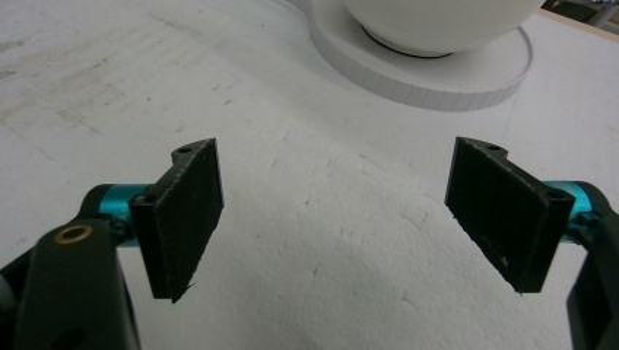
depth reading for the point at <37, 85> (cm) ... 17.7
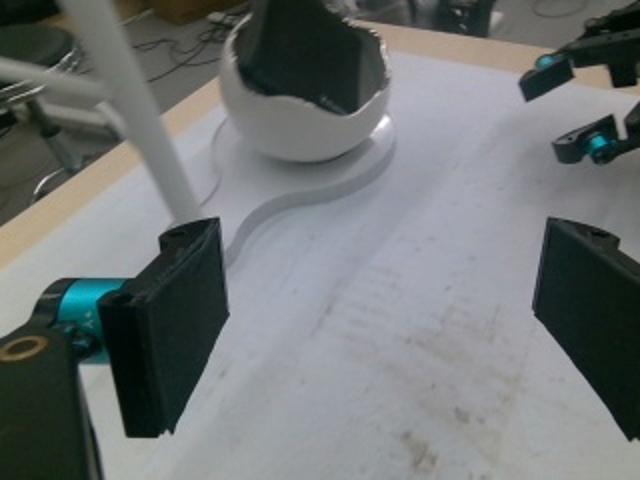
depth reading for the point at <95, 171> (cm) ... 44.3
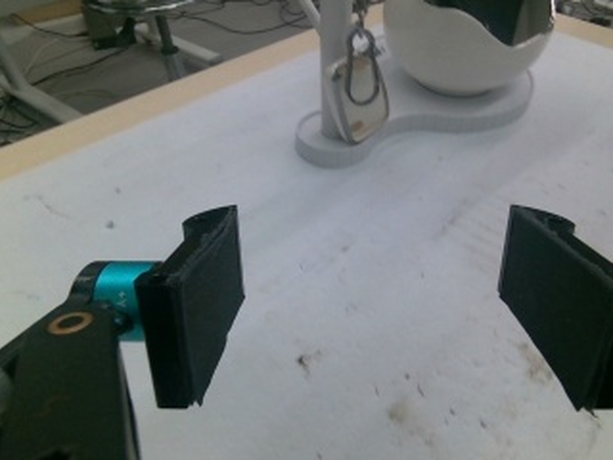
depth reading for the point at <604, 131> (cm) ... 33.2
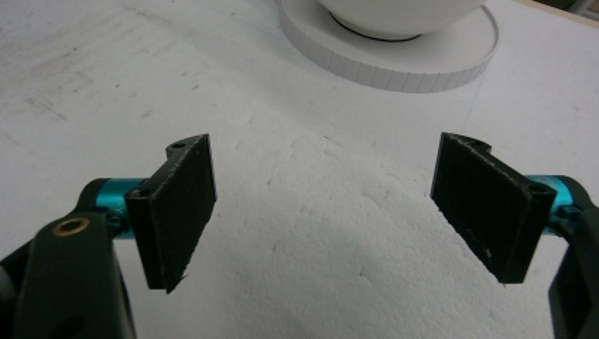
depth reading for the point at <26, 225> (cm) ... 12.4
